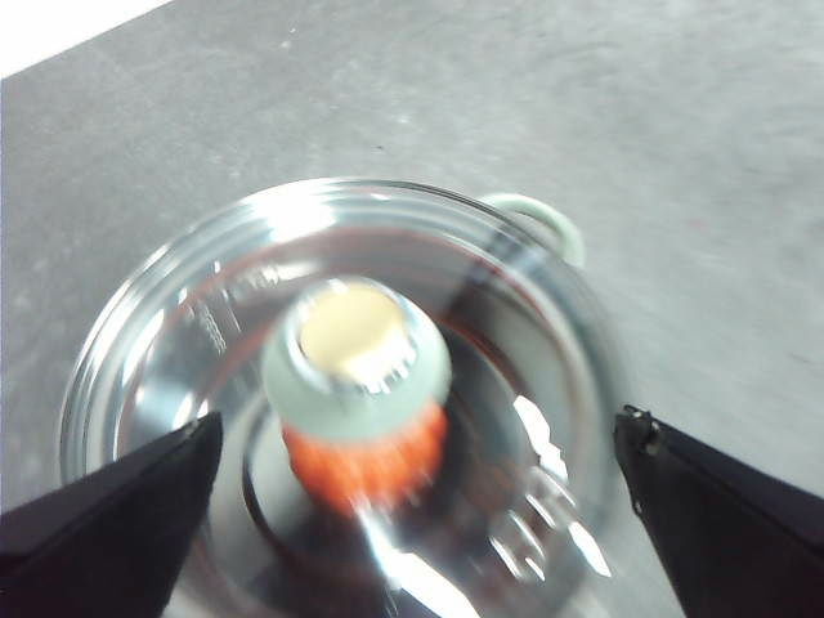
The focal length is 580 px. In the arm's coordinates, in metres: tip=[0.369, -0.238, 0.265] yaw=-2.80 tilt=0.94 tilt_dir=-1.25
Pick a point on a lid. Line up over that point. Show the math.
Lid: pixel (484, 509)
Going straight down, the gripper lands at: (413, 592)
Error right in the picture ≈ 0.039 m
Error up in the picture ≈ 0.036 m
Picture right, in the arm's axes = (cos(yaw), sin(yaw)) = (cos(-2.80), sin(-2.80)) = (-0.942, -0.335)
Picture up, in the arm's axes = (-sin(yaw), cos(yaw)) = (0.335, -0.942)
Move = error right · picture right + error up · picture up = 0.039 · (-0.942, -0.335) + 0.036 · (0.335, -0.942) = (-0.025, -0.047) m
New position = tip + move = (0.369, -0.238) + (-0.025, -0.047) = (0.344, -0.285) m
Length of the move = √((-0.025)² + (-0.047)²) = 0.053 m
Lined up before moving (within 0.02 m)? 0.053 ≥ 0.02, so no
